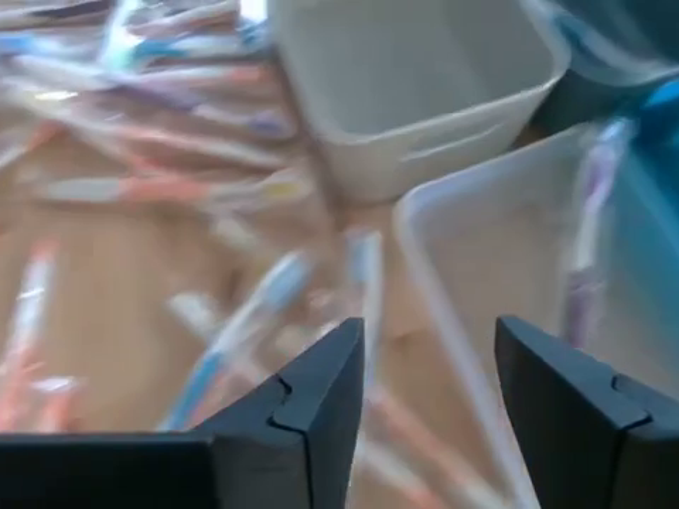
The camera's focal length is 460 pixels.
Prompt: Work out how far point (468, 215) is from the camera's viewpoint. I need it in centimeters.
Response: Maybe 27 centimeters.

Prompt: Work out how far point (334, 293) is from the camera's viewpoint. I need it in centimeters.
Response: Maybe 27 centimeters.

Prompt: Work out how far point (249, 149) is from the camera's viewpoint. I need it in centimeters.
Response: Maybe 30 centimeters.

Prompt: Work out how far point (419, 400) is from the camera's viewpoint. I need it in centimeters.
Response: Maybe 24 centimeters.

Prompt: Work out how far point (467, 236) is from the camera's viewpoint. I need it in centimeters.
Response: Maybe 28 centimeters.

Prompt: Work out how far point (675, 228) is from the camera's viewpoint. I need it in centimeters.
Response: Maybe 21 centimeters.

